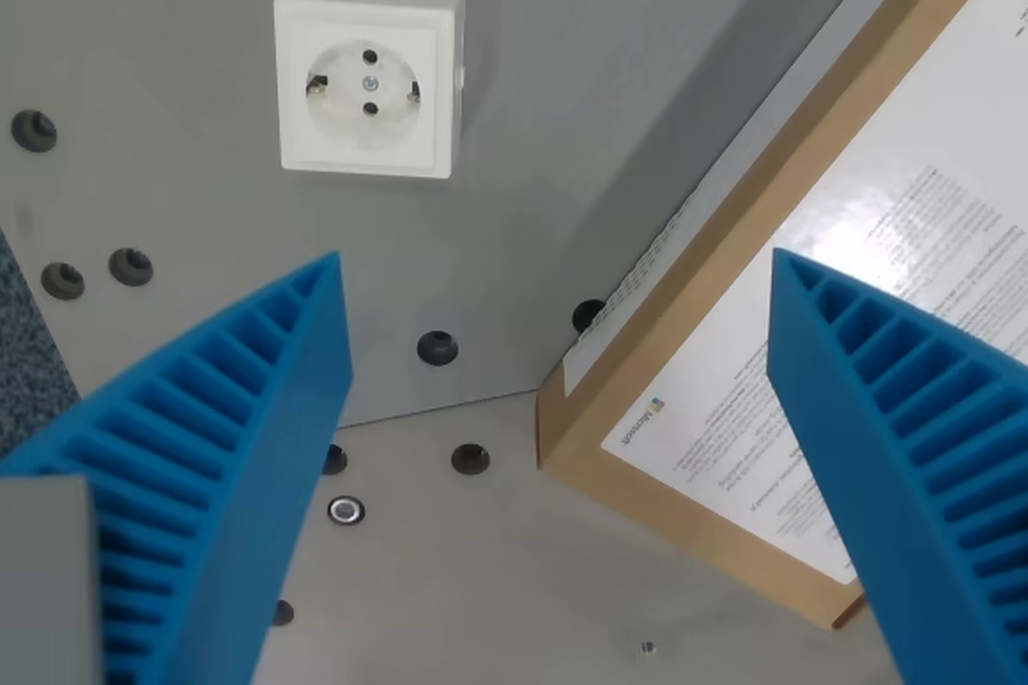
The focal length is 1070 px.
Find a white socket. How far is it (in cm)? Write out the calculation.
Pixel: (368, 48)
Endpoints: (277, 70), (461, 81)
Apparent size = √((461 − 277)² + (81 − 70)²) = 184 px
Real size ≈ 6.4 cm
Depth = focal length × real size / apparent size = 1070 × 6.4 / 184 = 37.2 cm
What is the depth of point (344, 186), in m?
0.44
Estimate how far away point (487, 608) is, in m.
0.54
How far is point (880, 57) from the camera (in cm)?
36.1
